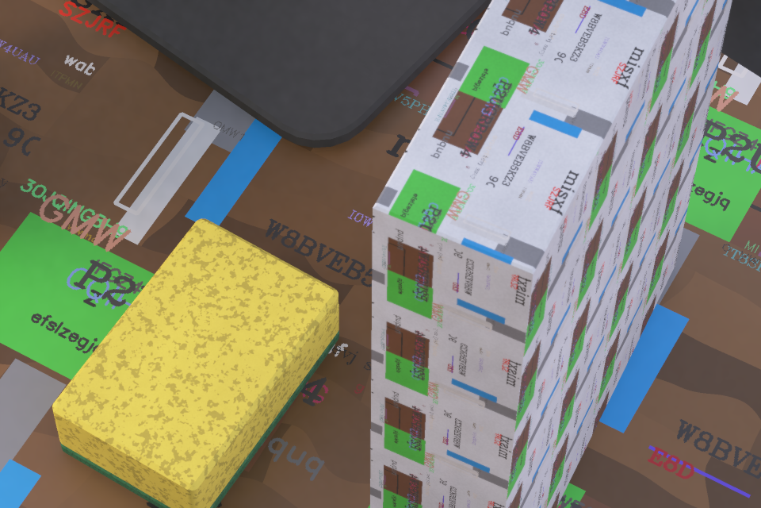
Query: Please tell me the depth of the sponge at (x=198, y=370) as seen from the camera. Report lengths in metres. Use a full sentence.
Result: Judging by eye, the sponge at (x=198, y=370) is 0.981 m from the camera.
Query: How far does the camera sit from the surface at (x=403, y=45) (metres)? Use a full sentence.
Result: Measured from the camera, the surface at (x=403, y=45) is 1.101 m away.
Query: Find the distance between the surface at (x=167, y=375) and the camera. Report lengths in metres. Use a full sentence.
Result: Seen from the camera, the surface at (x=167, y=375) lies at a depth of 0.979 m.
Query: Is the camera more than 0.4 m away from the surface at (x=402, y=390)?
Result: Yes
Query: Tell me the distance from the viewpoint to the surface at (x=81, y=136). Report lengths in metres. Use a full sentence.
Result: The scene depth at the surface at (x=81, y=136) is 1.086 m.
Query: Are the camera and the surface at (x=270, y=51) less than 1.8 m apart?
Result: Yes
